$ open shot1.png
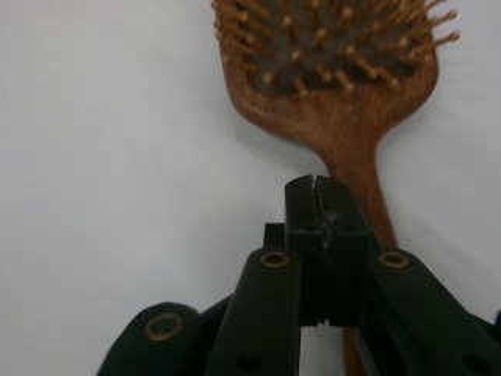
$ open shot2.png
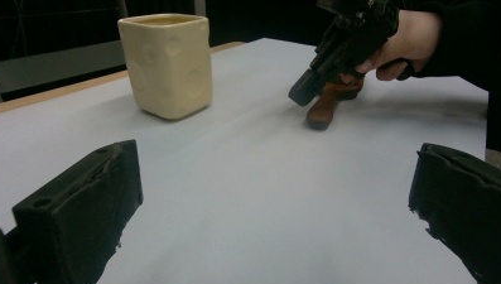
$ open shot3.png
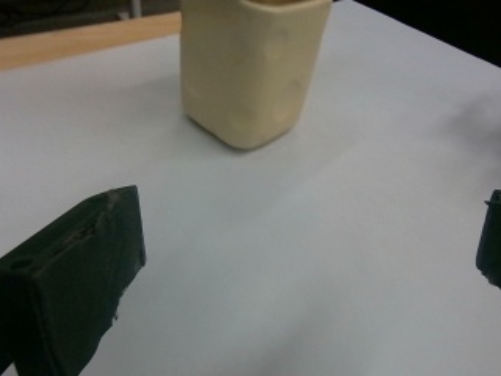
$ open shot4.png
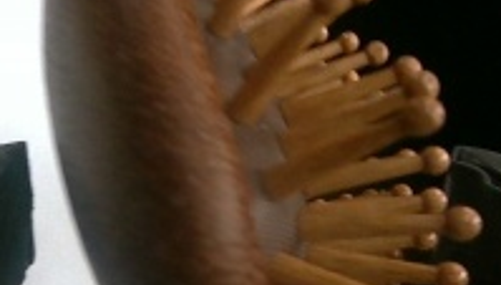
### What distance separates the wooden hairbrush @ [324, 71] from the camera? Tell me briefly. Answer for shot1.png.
Maybe 121 millimeters.

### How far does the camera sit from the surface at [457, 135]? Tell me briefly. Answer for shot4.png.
The surface at [457, 135] sits about 1009 millimeters away.

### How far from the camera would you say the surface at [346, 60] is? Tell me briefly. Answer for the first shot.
Approximately 122 millimeters.

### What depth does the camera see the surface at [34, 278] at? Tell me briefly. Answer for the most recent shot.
It's about 247 millimeters away.

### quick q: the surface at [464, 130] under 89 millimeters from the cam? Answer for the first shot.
No.

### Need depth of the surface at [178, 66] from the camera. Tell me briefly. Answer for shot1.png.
Its depth is about 145 millimeters.

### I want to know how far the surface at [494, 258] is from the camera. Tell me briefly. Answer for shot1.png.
The surface at [494, 258] sits about 119 millimeters away.

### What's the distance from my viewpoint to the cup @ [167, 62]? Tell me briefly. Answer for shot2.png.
Roughly 292 millimeters from the viewpoint.

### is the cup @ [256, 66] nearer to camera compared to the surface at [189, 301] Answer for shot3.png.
No.

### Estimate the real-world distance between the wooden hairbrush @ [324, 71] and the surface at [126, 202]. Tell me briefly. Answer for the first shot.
Close to 89 millimeters.

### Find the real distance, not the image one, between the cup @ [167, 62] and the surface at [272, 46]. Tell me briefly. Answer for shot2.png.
It comes to 434 millimeters.

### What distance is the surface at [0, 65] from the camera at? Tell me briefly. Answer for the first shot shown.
Somewhere near 150 millimeters.

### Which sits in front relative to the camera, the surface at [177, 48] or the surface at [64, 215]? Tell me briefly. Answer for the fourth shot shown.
The surface at [177, 48], by the look of it.

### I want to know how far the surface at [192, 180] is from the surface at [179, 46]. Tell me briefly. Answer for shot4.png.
Estimated: 18 millimeters.

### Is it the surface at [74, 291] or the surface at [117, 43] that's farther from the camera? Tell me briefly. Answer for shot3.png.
The surface at [117, 43] lies farther out.

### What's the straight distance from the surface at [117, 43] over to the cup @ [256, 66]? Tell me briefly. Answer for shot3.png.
About 257 millimeters.

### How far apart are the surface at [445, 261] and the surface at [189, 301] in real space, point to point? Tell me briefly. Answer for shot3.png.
Roughly 171 millimeters.

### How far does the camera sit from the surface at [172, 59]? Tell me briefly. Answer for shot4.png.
The surface at [172, 59] sits about 71 millimeters away.

